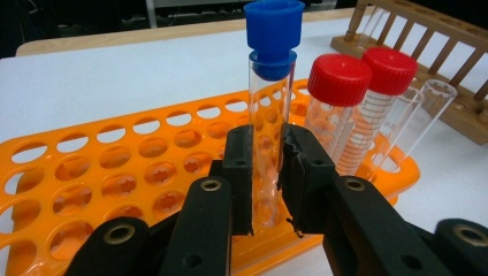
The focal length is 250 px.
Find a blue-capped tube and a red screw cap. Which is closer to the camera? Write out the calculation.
Blue-capped tube: at (273, 15), depth ≈ 5.6 cm
Red screw cap: at (340, 78), depth ≈ 8.1 cm
Depths: 5.6 < 8.1
Closer to the camera: blue-capped tube
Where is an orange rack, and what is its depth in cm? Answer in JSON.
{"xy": [96, 171], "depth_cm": 14.0}
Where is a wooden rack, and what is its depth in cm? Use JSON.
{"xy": [465, 116], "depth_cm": 26.5}
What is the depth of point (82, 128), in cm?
16.4
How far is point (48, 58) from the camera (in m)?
0.314
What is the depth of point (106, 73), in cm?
30.0
